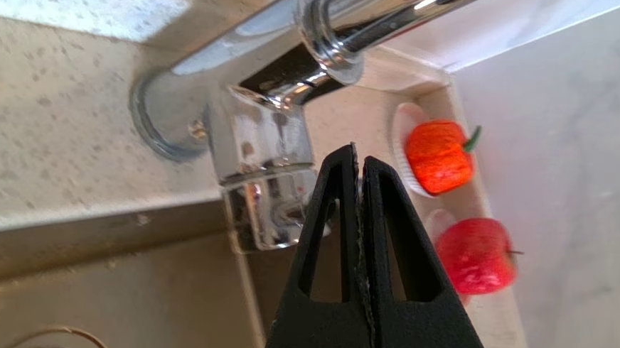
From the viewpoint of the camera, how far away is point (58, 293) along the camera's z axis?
0.397 m

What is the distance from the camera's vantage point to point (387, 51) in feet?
1.342

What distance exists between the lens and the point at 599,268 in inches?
18.23

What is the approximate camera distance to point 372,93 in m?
0.471

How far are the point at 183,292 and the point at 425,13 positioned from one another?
1.346 ft

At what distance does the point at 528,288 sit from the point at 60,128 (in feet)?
1.576

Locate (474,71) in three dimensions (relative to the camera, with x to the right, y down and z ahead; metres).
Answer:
(0.186, -0.115, 0.525)

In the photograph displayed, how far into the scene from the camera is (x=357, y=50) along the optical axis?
7.51 inches

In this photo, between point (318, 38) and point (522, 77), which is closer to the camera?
point (318, 38)

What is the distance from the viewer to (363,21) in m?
0.181

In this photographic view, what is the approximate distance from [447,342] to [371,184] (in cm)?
4.4

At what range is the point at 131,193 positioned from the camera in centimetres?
23.2

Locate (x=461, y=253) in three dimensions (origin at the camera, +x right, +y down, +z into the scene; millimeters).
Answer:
(150, 79, 455)

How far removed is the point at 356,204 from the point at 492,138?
457 millimetres

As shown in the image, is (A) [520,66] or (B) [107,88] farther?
(A) [520,66]

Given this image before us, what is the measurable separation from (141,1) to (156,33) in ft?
0.088

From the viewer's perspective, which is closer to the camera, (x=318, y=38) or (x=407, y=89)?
(x=318, y=38)

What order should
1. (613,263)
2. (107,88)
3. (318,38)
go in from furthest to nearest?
(613,263), (107,88), (318,38)

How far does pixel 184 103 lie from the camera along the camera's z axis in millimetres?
232

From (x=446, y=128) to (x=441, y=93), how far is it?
0.080 m

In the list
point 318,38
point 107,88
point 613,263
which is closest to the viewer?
point 318,38

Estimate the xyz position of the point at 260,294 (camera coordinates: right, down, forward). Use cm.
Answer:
(-5.8, 14.5, 55.6)

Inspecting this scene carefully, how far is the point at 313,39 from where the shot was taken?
0.621 feet
